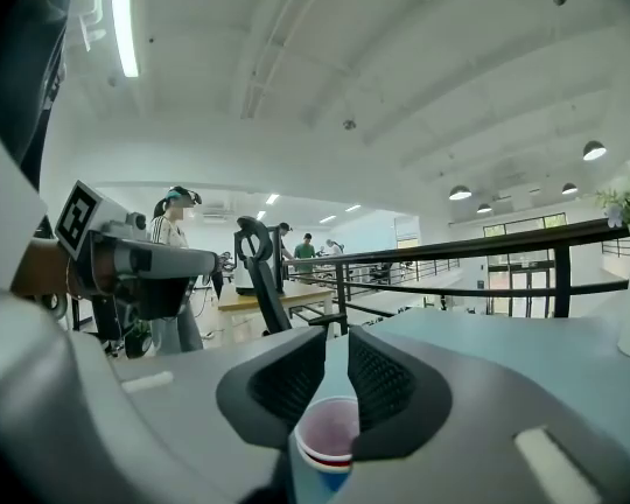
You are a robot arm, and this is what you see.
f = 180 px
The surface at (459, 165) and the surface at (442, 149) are 0.89m apart.
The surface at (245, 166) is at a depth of 2.74m.
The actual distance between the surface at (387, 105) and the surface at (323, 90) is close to 1.20m.
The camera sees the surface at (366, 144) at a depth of 3.60m.
